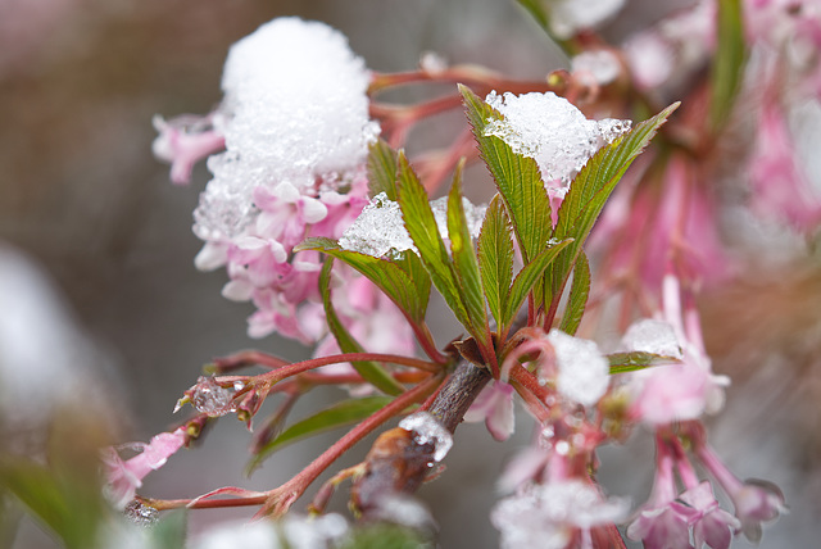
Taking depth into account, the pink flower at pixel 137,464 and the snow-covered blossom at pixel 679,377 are 3 in apart.
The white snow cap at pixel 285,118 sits 7 in from the camera.
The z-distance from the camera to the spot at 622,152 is 6 in.
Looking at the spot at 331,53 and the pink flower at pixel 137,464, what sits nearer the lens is the pink flower at pixel 137,464.
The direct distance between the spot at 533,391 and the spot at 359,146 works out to 2 in.
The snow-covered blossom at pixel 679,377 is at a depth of 6 in.
